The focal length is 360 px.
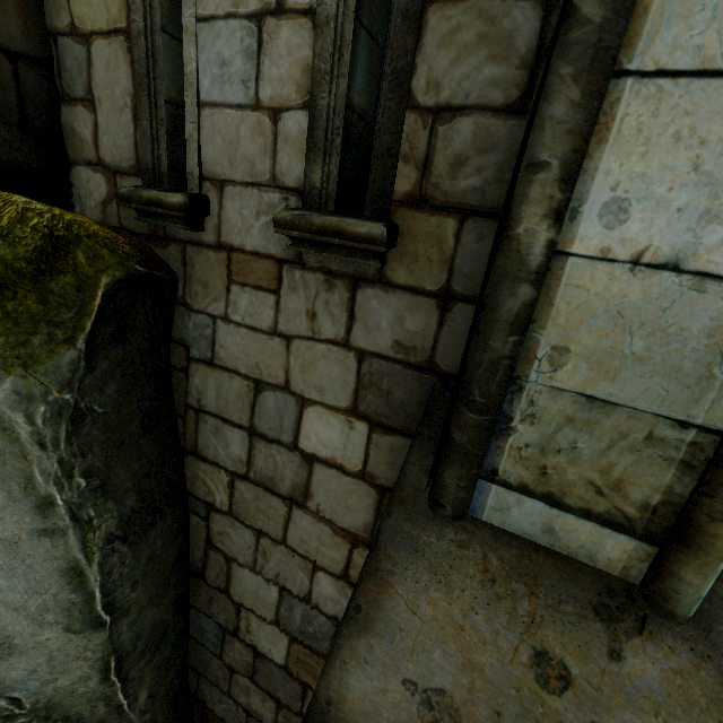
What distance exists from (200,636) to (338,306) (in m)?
2.56

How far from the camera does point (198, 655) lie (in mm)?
2570

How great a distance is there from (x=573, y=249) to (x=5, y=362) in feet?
6.09

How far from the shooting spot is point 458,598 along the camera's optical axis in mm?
943

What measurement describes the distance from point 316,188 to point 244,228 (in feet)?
1.39

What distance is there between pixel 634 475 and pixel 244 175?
1748mm

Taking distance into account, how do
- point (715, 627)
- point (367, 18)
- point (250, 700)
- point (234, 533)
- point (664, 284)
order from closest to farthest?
point (664, 284) → point (715, 627) → point (367, 18) → point (234, 533) → point (250, 700)

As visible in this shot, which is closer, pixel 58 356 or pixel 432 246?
pixel 432 246

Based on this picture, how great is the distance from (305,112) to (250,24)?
1.30ft

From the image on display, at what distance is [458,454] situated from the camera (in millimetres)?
971

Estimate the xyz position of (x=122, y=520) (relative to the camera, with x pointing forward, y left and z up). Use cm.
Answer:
(174, 115, -76)

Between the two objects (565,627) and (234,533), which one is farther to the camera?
(234,533)

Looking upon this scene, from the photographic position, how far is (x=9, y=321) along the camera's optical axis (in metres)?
1.34

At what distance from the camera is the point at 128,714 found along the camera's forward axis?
2.13 metres

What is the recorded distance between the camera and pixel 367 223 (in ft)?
4.30

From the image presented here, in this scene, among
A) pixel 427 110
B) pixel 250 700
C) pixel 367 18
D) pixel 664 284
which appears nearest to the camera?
pixel 664 284

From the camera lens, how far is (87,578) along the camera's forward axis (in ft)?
5.33

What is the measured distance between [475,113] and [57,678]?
120 inches

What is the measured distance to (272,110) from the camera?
1445 millimetres

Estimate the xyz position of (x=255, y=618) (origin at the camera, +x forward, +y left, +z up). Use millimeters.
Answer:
(2217, 648, -1576)

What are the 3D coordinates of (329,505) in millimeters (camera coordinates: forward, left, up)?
(1801, 160, -717)

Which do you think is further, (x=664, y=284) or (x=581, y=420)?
(x=581, y=420)

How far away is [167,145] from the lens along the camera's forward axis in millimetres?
1773
